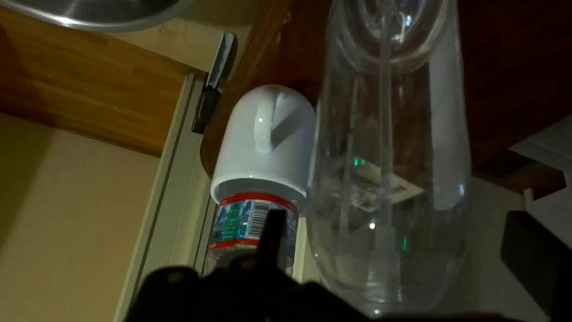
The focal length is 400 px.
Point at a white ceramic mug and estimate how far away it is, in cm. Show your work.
Position in the image: (269, 132)
Endpoints: (259, 184), (273, 85)
Size in the image = sqrt((273 - 259)^2 + (184 - 85)^2) = 100 px
Real size ≈ 7.2 cm
Depth = focal length * real size / size in the image = 400 * 7.2 / 100 = 28.8 cm
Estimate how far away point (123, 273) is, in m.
2.277
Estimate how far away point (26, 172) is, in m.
2.308
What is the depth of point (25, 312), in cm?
203.6
